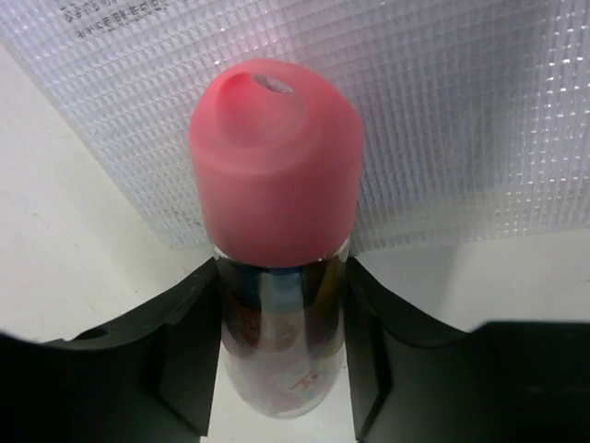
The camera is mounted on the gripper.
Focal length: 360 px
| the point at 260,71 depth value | 9.7 centimetres |
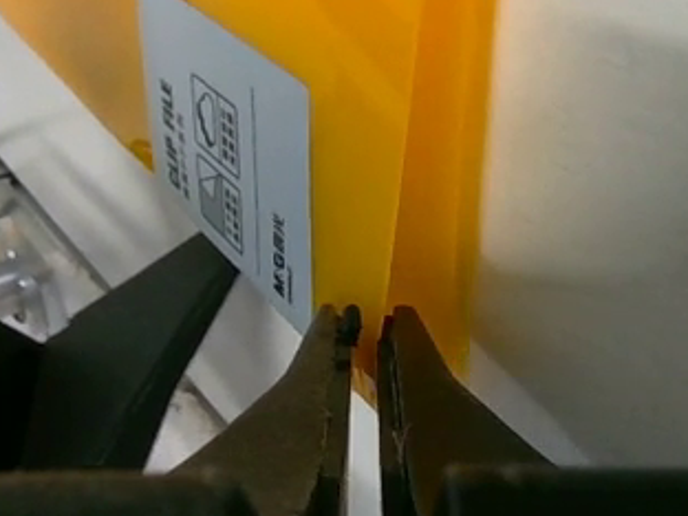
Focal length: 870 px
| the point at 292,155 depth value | 15.3 centimetres |
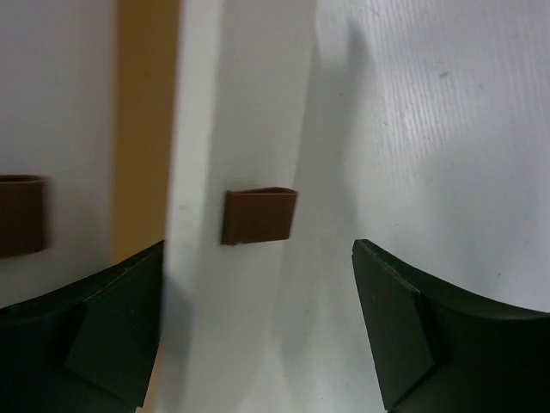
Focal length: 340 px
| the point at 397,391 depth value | 9.9 centimetres |
